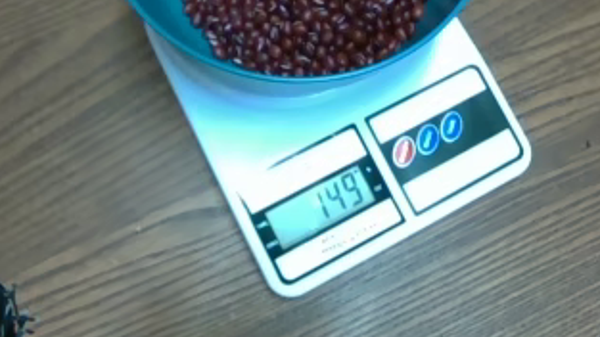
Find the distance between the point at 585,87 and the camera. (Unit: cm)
I'd say 35 centimetres.
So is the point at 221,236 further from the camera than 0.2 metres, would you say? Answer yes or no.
Yes
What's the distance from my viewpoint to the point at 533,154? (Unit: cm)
Its depth is about 34 centimetres.
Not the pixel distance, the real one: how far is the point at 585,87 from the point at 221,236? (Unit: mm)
Looks like 222 millimetres.
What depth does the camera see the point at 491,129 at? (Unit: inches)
The depth is 13 inches.
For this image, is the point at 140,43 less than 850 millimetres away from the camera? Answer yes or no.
Yes
